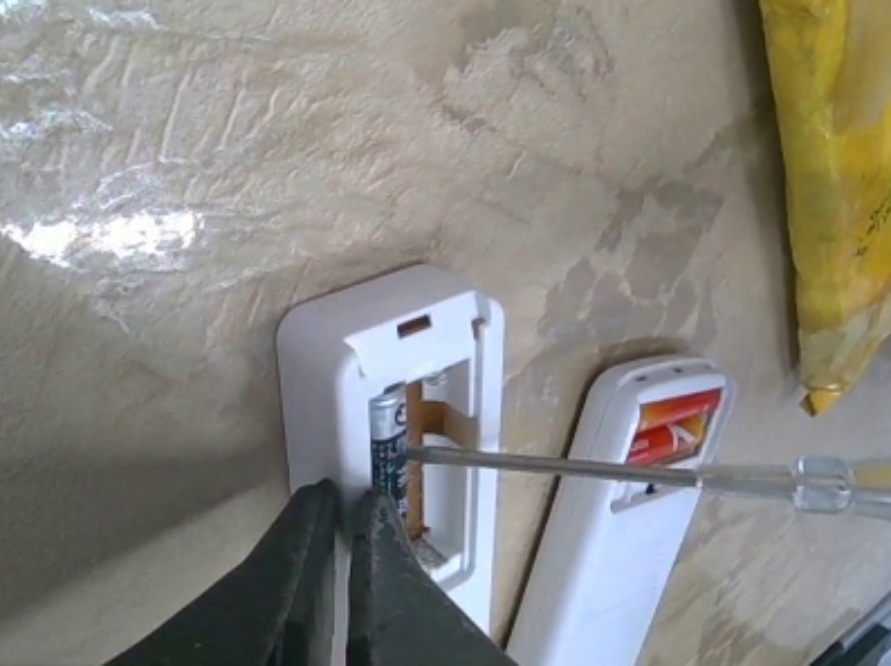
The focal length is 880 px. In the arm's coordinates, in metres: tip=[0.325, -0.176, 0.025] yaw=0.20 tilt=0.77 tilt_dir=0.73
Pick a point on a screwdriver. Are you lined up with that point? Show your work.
Screwdriver: pixel (829, 483)
Where the gripper would land, going straight down: (298, 472)
Offset right in the picture: about 0.059 m
Offset up in the picture: about 0.007 m
Picture right, in the arm's axes = (cos(yaw), sin(yaw)) = (cos(0.20), sin(0.20)) = (0.980, 0.199)
Picture up, in the arm's axes = (-sin(yaw), cos(yaw)) = (-0.199, 0.980)
Move = offset right * picture right + offset up * picture up = 0.059 * (0.980, 0.199) + 0.007 * (-0.199, 0.980) = (0.056, 0.019) m
Target = tip + move = (0.325, -0.176) + (0.056, 0.019) = (0.381, -0.157) m
Length of the move = sqrt(0.056^2 + 0.019^2) = 0.059 m
Lined up (within 0.02 m)? 0.059 >= 0.02, so no
